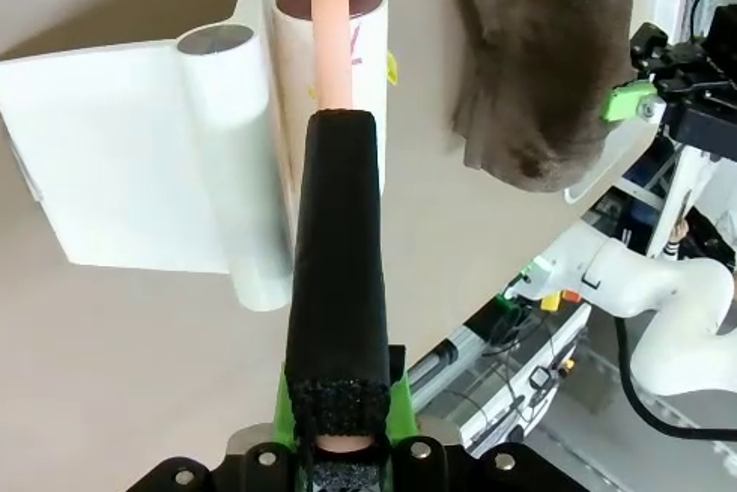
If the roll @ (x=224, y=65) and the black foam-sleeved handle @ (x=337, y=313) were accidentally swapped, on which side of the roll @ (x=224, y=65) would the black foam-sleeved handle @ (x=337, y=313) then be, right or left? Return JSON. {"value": "left"}
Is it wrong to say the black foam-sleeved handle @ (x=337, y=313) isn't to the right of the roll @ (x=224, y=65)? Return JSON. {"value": "yes"}
